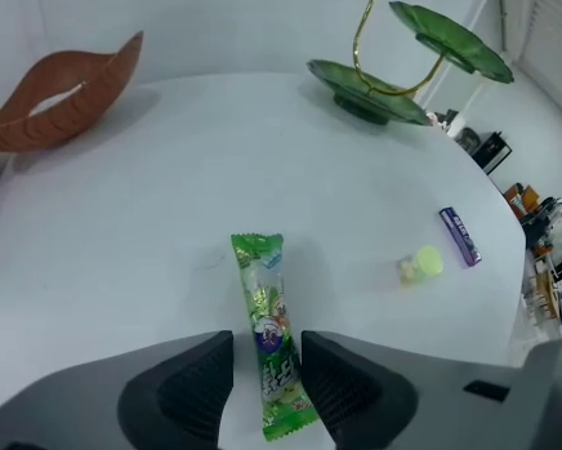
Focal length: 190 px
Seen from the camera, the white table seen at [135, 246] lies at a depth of 0.112 m.
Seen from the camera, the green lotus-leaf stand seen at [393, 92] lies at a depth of 0.278 m.
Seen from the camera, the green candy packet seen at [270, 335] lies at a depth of 0.090 m.
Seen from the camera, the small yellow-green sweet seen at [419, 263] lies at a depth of 0.127 m.
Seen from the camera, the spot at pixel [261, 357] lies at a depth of 0.087 m.
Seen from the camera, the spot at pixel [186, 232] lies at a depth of 0.126 m.
